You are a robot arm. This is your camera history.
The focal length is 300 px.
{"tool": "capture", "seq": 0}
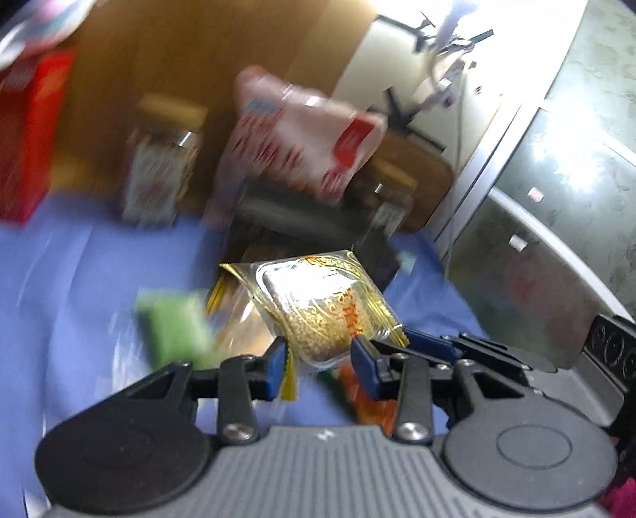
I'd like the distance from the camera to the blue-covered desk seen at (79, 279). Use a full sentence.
Relative to the camera, the blue-covered desk seen at (79, 279) sits at a depth of 210 millimeters.
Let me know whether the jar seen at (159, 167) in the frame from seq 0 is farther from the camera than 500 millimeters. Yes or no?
no
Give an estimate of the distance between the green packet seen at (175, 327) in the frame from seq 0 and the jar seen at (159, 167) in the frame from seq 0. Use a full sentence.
The distance of the green packet seen at (175, 327) in the frame from seq 0 from the jar seen at (159, 167) in the frame from seq 0 is about 189 millimeters.
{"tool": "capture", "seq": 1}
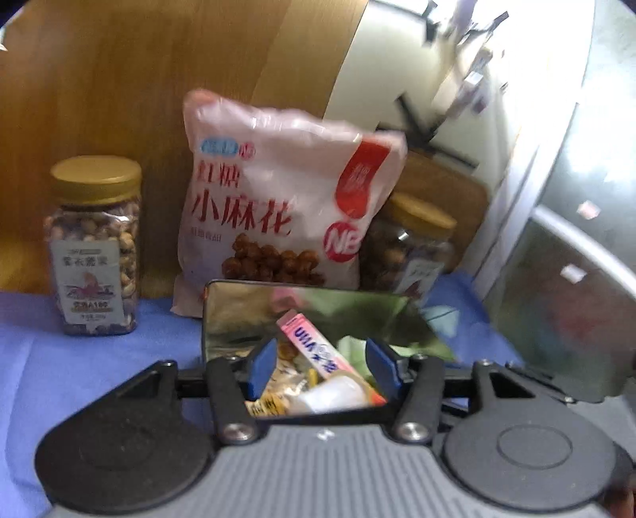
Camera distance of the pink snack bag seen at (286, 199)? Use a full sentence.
Looking through the camera, the pink snack bag seen at (286, 199) is about 271 millimeters away.
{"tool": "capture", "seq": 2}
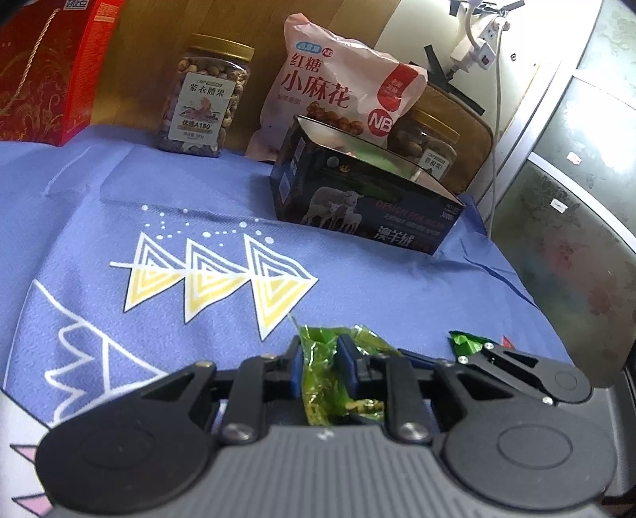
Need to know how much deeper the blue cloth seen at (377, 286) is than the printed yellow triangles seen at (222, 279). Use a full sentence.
Measured from the camera, the blue cloth seen at (377, 286) sits behind the printed yellow triangles seen at (222, 279) by 73 millimeters.
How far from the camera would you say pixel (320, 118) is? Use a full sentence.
The z-distance from the camera to pixel (320, 118) is 374 millimeters.
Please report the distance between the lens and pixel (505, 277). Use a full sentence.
The distance between the lens and pixel (505, 277) is 449 millimeters.
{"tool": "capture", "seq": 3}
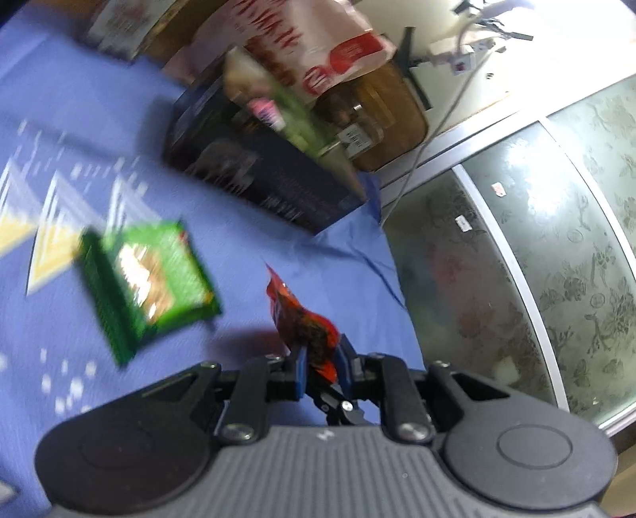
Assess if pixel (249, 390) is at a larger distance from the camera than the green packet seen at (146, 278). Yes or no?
no
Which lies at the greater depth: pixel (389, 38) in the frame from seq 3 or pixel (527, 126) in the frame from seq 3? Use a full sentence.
Between pixel (389, 38) in the frame from seq 3 and pixel (527, 126) in the frame from seq 3, the more distant from the lens is pixel (527, 126) in the frame from seq 3.
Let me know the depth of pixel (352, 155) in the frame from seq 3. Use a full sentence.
The picture puts pixel (352, 155) in the frame from seq 3 at a depth of 459 millimeters.
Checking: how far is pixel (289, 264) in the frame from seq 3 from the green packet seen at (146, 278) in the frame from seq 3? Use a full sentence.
From pixel (289, 264) in the frame from seq 3 to the green packet seen at (146, 278) in the frame from seq 3 it is 164 millimeters.
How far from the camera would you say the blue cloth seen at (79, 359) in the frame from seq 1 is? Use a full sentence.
The camera sees the blue cloth seen at (79, 359) in the frame from seq 1 at a depth of 193 millimeters.
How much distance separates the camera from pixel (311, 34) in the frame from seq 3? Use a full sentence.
The estimated depth of pixel (311, 34) in the frame from seq 3 from the camera is 279 millimeters.
